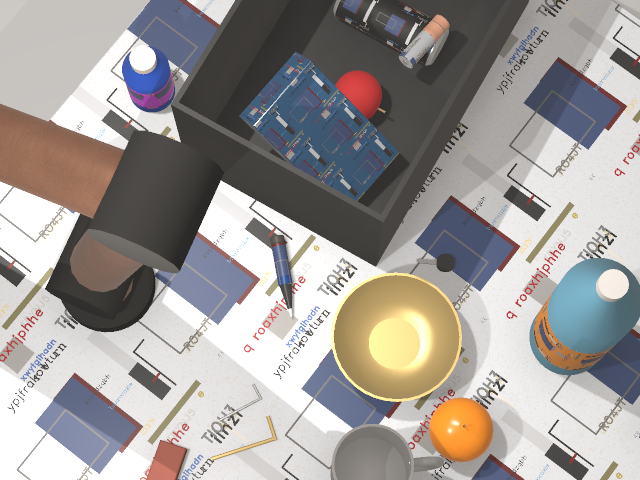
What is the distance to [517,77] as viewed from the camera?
2.023m

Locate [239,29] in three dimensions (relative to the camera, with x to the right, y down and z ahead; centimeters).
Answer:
(-9.0, -23.5, 187.2)

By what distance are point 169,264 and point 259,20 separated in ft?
2.082

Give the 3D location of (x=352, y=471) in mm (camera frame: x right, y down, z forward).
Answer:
(37, 264, 1911)

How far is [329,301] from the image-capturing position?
1960mm

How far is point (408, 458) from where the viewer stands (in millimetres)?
1837

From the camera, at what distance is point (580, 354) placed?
1.800 m

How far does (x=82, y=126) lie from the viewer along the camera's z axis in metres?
2.007

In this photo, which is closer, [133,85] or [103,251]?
[103,251]

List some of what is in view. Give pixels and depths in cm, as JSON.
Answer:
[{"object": "marker", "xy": [282, 269], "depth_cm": 195.1}, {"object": "bottle", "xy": [585, 316], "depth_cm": 169.4}]

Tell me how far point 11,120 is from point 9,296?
55.1 cm

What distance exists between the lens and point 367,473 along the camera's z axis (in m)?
1.910

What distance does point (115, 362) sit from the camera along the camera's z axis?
1.942 m

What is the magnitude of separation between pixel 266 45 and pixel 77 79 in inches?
33.79

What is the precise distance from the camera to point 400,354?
194.2cm

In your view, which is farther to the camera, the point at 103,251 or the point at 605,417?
the point at 605,417

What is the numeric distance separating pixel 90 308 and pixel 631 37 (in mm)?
734
